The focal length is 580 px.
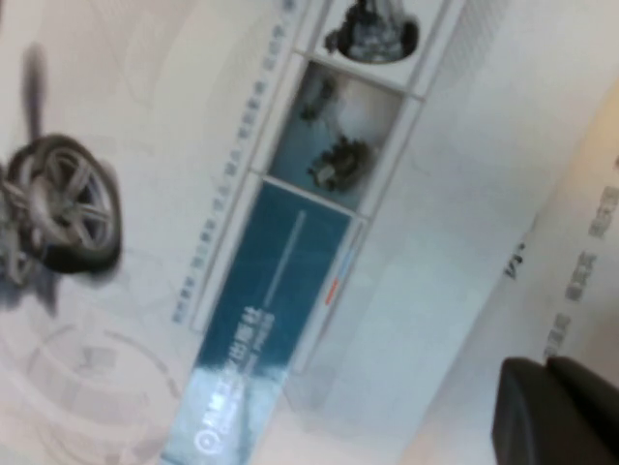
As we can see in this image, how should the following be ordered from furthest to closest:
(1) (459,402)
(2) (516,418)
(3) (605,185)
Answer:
(1) (459,402), (3) (605,185), (2) (516,418)

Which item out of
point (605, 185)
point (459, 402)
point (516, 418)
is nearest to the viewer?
point (516, 418)

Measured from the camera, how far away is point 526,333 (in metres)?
0.133

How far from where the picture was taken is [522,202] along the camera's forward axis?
0.132 meters

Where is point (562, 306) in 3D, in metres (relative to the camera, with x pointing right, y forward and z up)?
(0.055, 0.129, -0.013)

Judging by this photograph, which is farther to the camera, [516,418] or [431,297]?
[431,297]

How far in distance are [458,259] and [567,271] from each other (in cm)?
2.3

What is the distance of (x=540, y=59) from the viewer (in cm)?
12.8

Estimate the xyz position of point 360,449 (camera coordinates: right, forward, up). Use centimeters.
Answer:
(1.4, 15.5, -5.4)

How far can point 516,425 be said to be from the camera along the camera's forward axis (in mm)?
101

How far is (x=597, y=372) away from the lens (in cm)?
12.5

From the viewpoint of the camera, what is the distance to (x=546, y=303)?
13.0cm

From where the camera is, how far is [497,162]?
133mm

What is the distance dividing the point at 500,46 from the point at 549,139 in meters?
0.023

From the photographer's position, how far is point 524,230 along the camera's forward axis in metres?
0.132

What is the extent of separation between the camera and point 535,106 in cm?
12.9

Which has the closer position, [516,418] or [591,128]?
[516,418]

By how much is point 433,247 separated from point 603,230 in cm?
3.6

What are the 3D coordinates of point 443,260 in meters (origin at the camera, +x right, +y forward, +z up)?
(0.033, 0.141, -0.003)

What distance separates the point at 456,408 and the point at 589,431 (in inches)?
2.33

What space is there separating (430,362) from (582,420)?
5.7 cm

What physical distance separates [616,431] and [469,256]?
0.057 m

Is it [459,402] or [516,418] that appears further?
[459,402]
